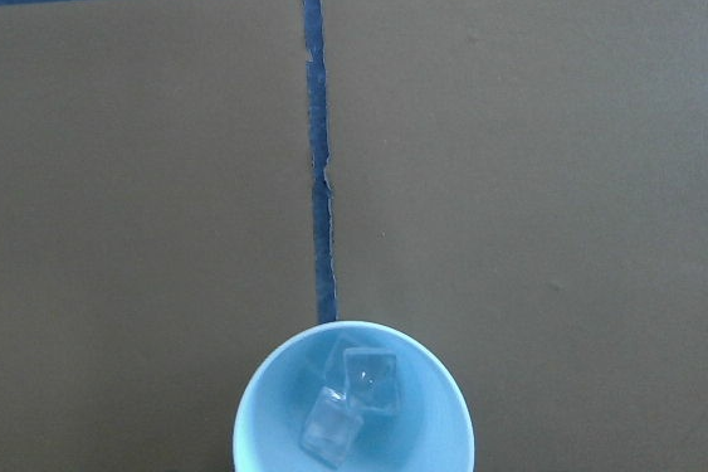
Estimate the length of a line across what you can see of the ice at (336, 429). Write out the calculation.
Actual size: about 2.2 cm
Edges: (308, 415), (354, 439)
Apparent size = sqrt((354 - 308)^2 + (439 - 415)^2) = 52 px
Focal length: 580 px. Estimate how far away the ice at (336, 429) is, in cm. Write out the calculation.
Depth = focal length * actual size / apparent size = 580 * 2.2 / 52 = 24.5 cm
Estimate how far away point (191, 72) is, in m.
0.295
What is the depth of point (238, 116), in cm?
29.1
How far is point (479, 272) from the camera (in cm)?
27.3
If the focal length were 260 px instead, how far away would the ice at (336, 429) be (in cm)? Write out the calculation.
Depth = focal length * actual size / apparent size = 260 * 2.2 / 52 = 11.0 cm
